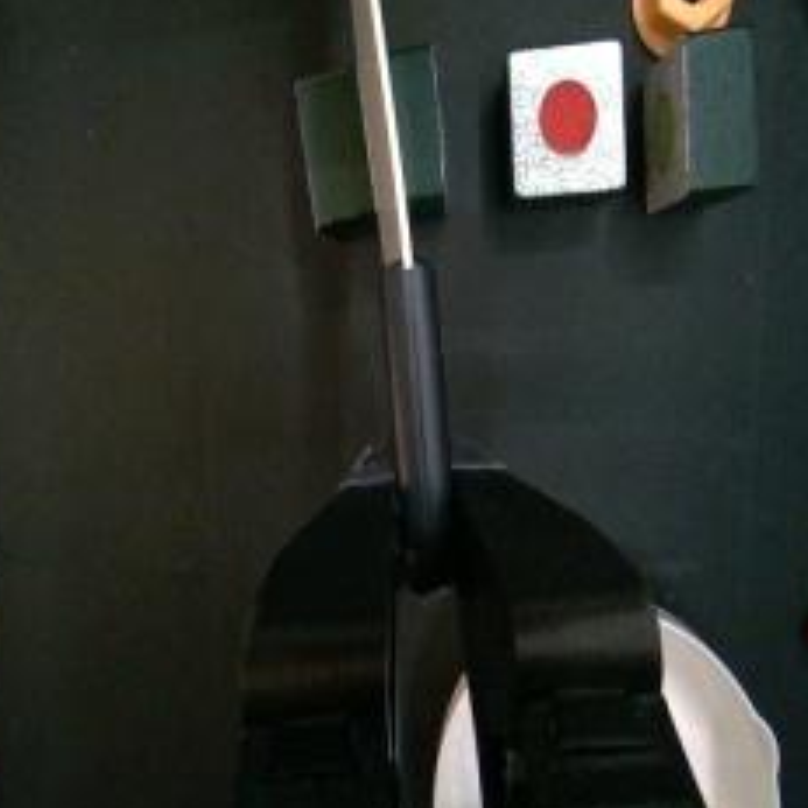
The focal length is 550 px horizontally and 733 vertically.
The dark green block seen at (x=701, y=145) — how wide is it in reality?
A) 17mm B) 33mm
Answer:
B) 33mm
